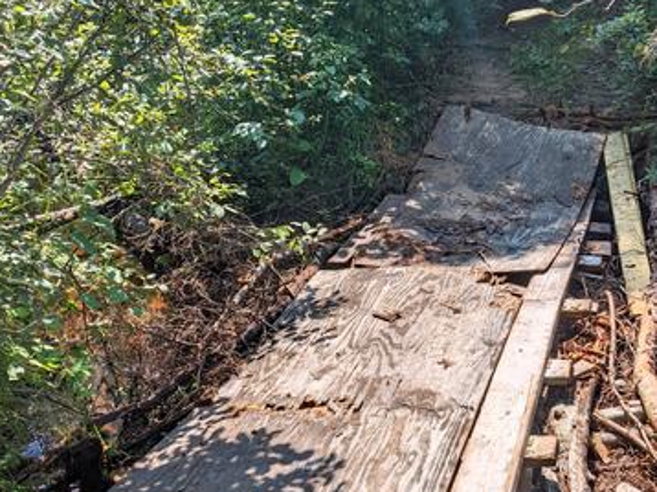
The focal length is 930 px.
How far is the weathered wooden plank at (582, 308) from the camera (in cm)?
547.3
